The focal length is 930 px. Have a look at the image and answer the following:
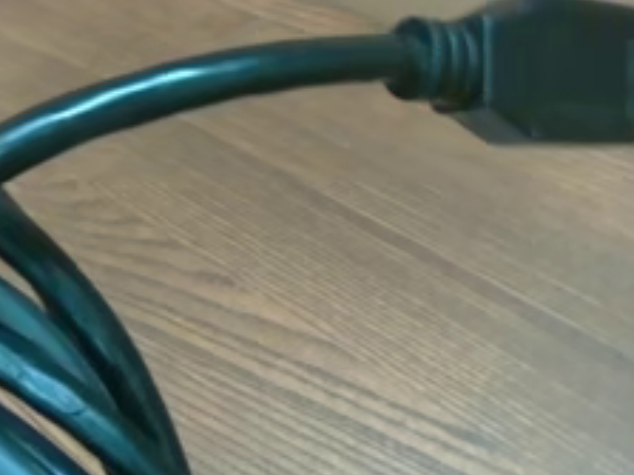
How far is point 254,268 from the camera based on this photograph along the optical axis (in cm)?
59.1

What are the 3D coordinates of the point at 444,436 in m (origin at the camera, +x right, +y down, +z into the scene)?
(0.071, 0.112, 0.515)

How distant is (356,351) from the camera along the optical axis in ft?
1.81

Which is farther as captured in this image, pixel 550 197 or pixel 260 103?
pixel 260 103

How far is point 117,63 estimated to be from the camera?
0.72m

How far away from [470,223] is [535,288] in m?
0.06

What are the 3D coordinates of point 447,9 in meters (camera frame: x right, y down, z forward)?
(0.092, -0.162, 0.691)

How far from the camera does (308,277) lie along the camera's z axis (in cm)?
58.5

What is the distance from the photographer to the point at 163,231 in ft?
2.00

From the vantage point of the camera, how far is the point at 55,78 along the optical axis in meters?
0.71

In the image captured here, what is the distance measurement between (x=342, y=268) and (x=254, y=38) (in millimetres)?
232

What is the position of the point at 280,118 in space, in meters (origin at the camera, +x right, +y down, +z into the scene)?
(-0.028, -0.085, 0.675)

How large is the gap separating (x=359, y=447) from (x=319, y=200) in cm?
18.4

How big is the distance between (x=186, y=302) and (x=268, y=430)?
104mm

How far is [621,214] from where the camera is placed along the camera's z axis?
2.017 feet

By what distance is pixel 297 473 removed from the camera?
501 mm

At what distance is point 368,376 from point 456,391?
2.01 inches

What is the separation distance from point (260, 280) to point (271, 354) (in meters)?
0.06

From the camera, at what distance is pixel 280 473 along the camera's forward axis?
501 mm
